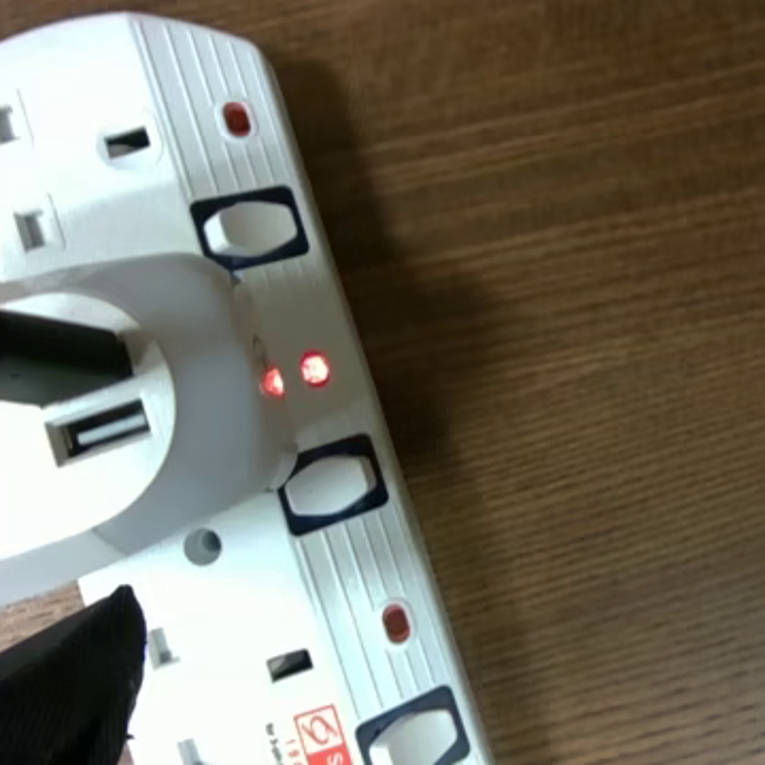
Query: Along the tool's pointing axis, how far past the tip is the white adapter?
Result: 1.6 cm.
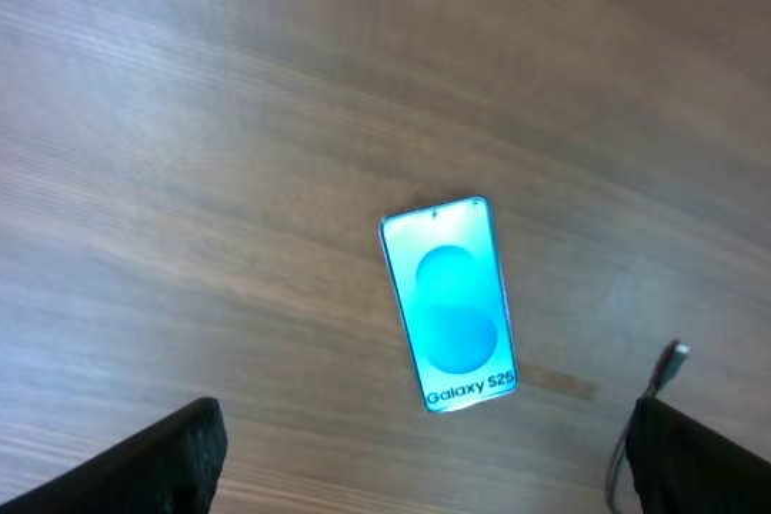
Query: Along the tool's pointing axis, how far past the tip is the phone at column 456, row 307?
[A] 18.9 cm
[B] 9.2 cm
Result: A
